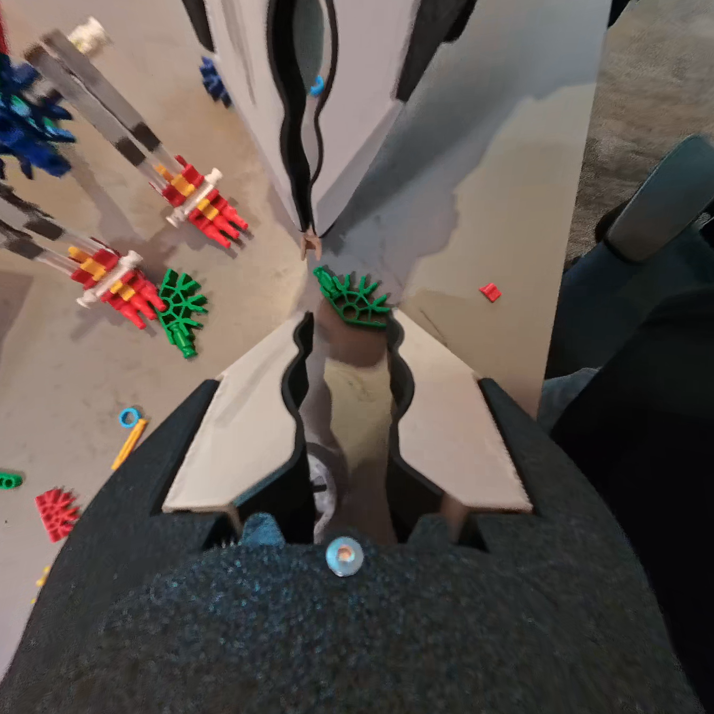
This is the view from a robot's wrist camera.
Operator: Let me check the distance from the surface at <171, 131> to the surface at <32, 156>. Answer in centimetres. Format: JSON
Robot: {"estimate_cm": 9.3}
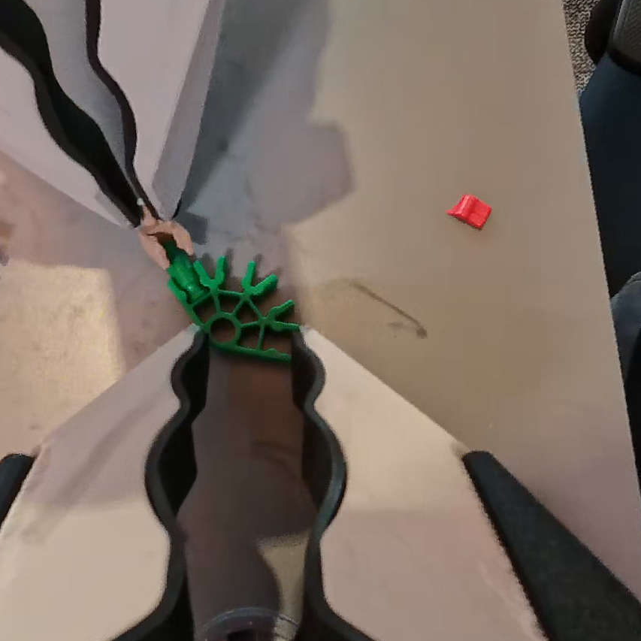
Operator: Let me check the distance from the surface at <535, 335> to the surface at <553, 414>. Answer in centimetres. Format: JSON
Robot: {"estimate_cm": 2.1}
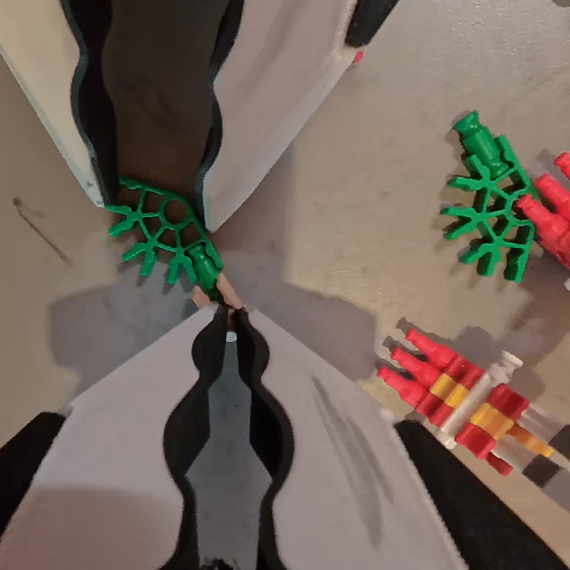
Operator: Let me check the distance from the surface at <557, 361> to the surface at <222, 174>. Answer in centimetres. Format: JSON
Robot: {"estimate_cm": 10.9}
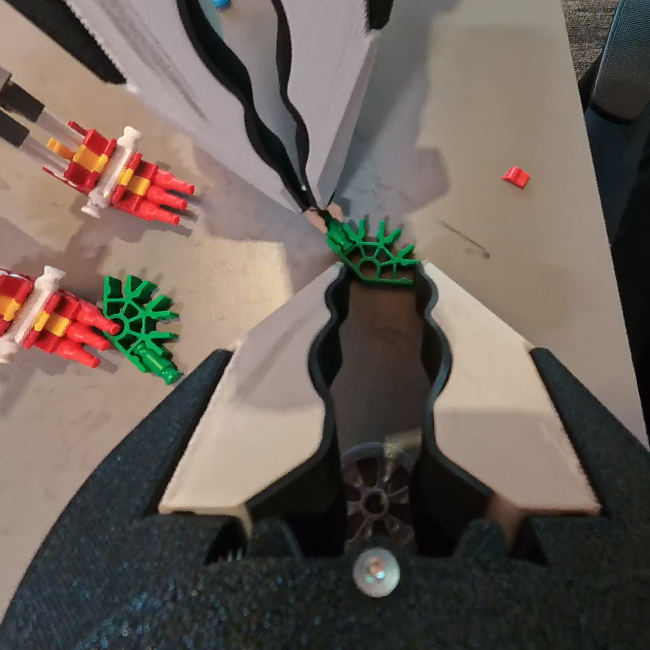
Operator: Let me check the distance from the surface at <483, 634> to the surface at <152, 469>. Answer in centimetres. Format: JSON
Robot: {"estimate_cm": 5.5}
